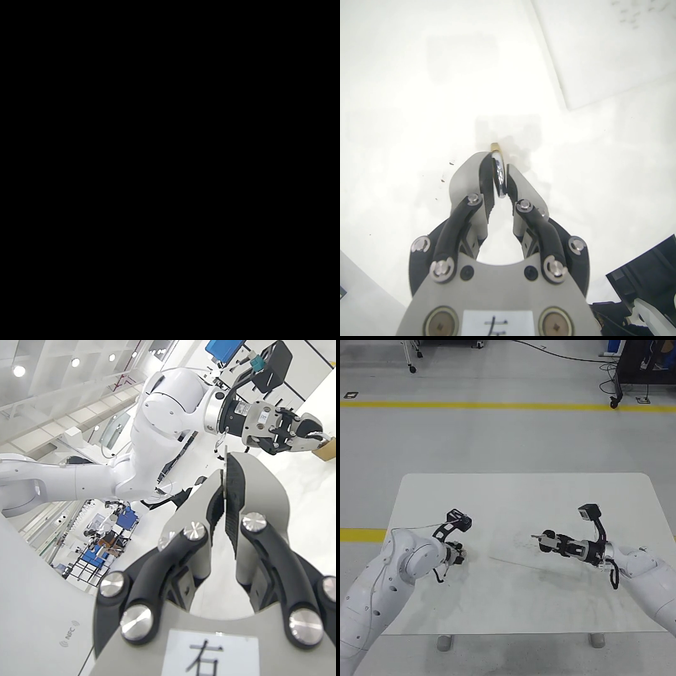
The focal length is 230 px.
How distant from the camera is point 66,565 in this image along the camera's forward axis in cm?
580.4

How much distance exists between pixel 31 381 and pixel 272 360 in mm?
5495

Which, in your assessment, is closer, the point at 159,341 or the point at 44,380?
the point at 44,380

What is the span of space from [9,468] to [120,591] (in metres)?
0.565

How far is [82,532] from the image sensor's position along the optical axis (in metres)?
5.652

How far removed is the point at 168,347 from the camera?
5688 mm

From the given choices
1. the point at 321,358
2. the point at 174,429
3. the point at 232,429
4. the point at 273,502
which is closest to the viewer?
the point at 273,502

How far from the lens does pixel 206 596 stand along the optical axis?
1.641 feet

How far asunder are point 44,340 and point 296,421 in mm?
5084

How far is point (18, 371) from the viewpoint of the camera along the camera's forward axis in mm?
4012

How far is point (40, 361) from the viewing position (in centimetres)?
420.7

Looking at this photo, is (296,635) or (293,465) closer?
(296,635)

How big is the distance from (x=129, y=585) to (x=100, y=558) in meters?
5.801

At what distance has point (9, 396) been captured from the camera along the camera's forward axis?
4.313 metres

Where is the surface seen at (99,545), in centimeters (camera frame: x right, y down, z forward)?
(-145.7, 80.7, 557.5)

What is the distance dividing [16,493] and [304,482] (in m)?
0.601

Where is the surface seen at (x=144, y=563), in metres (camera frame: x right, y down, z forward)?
(-0.007, 0.019, 0.086)

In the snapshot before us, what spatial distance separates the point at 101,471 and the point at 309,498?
461mm

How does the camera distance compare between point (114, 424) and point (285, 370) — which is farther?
point (114, 424)

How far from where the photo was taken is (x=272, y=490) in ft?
0.292

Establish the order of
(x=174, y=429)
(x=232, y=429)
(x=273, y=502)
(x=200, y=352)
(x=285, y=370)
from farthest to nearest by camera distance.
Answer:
(x=200, y=352), (x=174, y=429), (x=232, y=429), (x=285, y=370), (x=273, y=502)

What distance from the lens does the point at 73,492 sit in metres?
0.583

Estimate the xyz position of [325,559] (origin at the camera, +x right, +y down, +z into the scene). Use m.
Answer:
(0.191, 0.066, 0.257)
